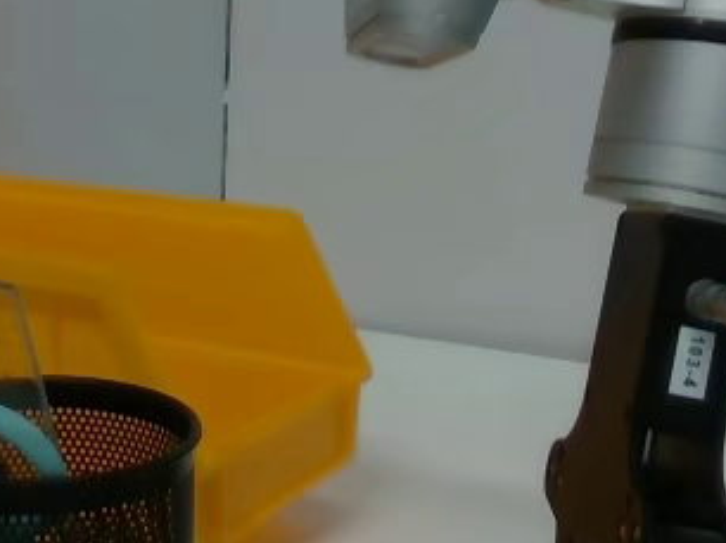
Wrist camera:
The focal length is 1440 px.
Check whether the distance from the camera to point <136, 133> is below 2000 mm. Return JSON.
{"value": true}
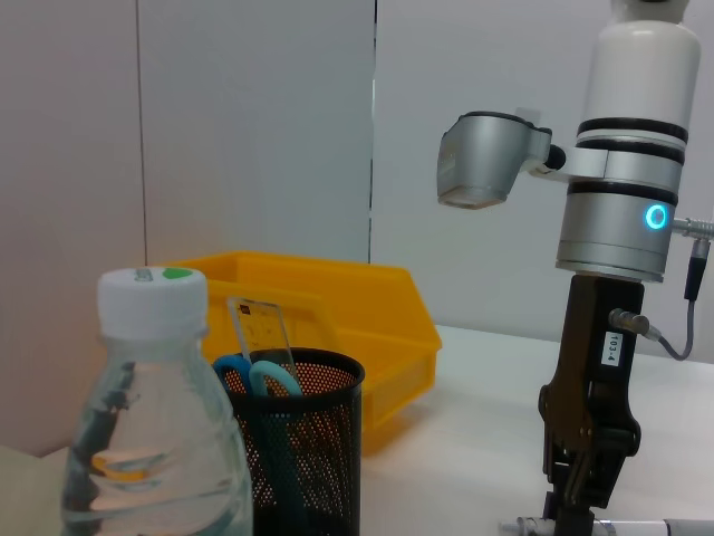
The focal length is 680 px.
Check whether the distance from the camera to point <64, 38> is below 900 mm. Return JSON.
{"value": true}
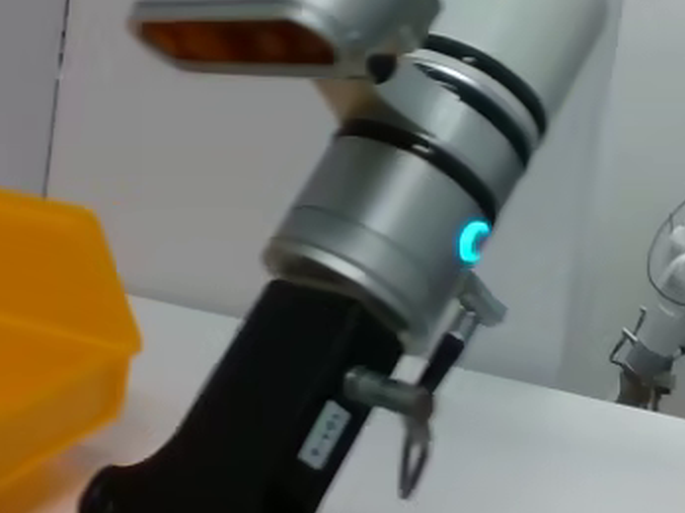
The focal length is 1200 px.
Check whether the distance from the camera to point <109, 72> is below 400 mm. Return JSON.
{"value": false}
